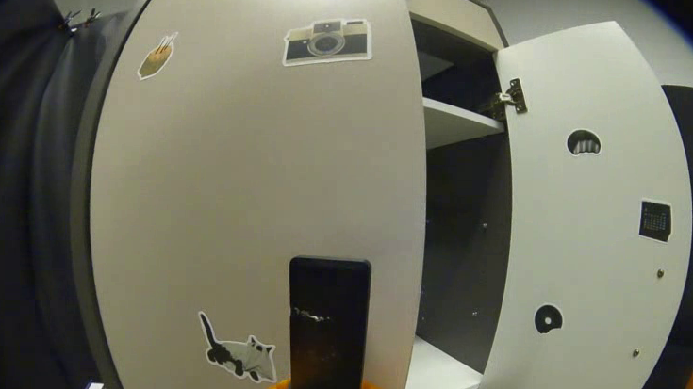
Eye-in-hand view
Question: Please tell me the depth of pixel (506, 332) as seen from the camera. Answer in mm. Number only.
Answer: 345

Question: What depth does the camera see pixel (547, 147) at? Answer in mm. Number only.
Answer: 325

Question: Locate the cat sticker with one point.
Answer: (239, 353)

